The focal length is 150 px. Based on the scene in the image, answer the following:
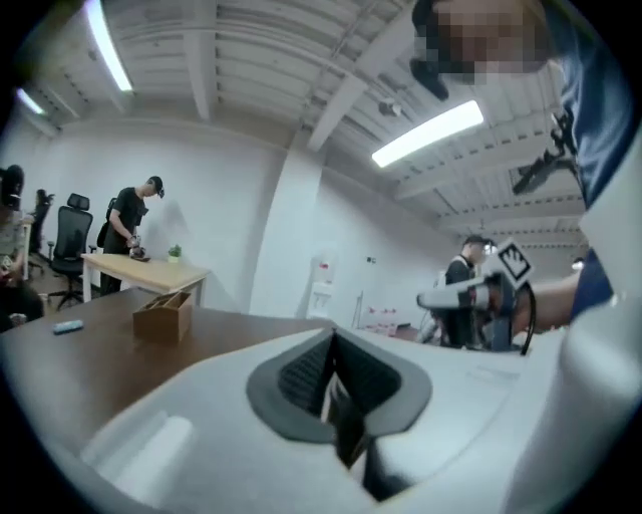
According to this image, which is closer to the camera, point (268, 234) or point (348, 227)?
point (268, 234)

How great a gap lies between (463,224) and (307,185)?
3.509 m

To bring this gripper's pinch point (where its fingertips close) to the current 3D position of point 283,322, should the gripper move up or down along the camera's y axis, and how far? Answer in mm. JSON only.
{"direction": "down", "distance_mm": 299}

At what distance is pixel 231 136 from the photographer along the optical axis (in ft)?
4.777

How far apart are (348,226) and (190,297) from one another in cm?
210.4

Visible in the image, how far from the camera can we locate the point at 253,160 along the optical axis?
5.341ft

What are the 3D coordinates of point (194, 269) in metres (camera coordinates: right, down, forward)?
(-1.375, 0.163, 1.297)

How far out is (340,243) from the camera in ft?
7.289

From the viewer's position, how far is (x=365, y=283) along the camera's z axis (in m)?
2.438

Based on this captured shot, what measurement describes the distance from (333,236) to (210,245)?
1602 mm

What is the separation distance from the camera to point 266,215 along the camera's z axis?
177.1cm

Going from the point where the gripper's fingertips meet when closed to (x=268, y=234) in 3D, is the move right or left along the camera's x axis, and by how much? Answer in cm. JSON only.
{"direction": "left", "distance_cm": 63.8}

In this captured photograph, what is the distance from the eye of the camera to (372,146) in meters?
1.835

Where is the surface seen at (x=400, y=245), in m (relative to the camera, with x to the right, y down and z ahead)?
(1.494, -0.170, 2.786)

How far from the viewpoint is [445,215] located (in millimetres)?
3112

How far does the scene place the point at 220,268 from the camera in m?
1.552

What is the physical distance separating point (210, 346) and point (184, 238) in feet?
5.412

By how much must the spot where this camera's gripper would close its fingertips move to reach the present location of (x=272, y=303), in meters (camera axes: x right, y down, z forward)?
(-0.623, 0.530, 1.563)

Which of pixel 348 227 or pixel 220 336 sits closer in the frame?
pixel 220 336

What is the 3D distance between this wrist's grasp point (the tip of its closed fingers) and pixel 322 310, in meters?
1.803

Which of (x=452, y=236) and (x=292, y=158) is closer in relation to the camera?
(x=292, y=158)

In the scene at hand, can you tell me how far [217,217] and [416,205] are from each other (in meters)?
3.643

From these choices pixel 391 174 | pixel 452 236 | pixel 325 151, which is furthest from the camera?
pixel 452 236

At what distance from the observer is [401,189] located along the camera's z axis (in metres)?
2.422

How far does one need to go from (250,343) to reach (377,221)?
2528mm

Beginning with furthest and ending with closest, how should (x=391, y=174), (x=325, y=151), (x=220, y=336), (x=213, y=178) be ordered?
(x=391, y=174) > (x=325, y=151) > (x=213, y=178) > (x=220, y=336)

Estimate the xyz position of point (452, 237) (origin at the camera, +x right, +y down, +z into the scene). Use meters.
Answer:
(3.986, -0.519, 3.862)
